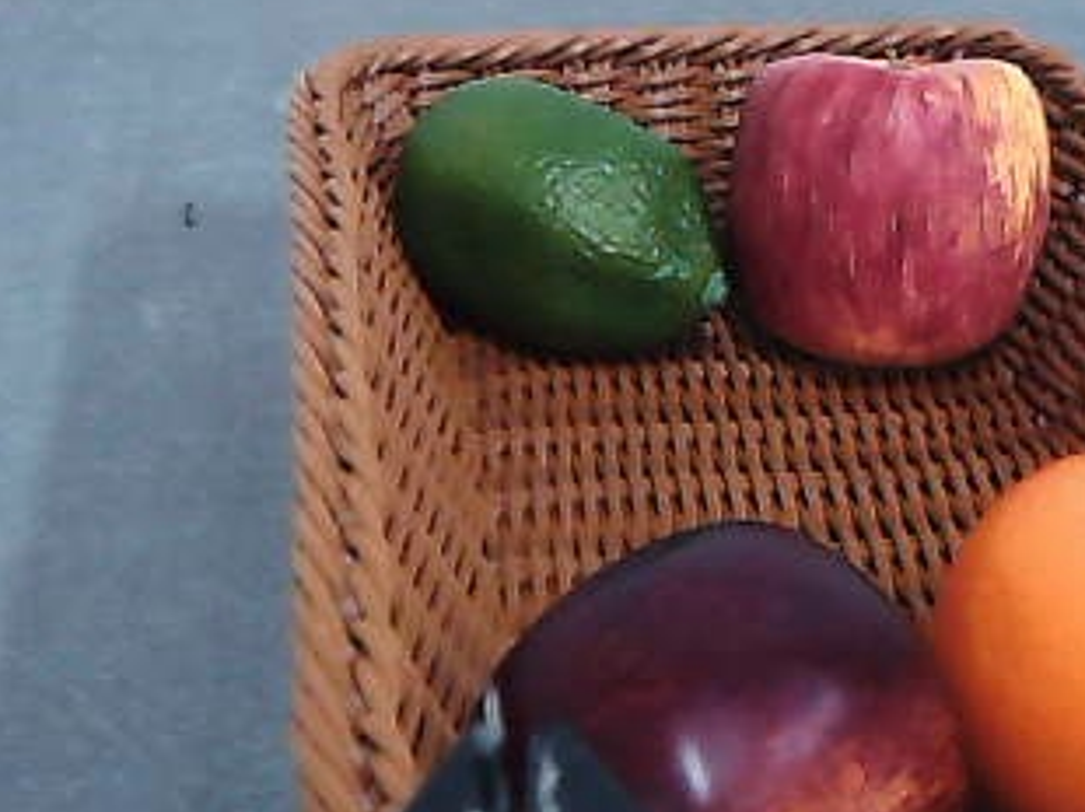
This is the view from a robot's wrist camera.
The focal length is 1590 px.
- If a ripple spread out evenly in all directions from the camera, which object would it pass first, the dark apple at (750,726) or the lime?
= the dark apple
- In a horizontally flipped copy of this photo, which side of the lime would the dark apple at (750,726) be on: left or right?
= left
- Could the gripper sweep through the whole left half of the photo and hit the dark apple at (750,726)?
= no
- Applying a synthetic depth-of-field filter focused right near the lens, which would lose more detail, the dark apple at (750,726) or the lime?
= the lime
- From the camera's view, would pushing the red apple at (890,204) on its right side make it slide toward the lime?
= yes
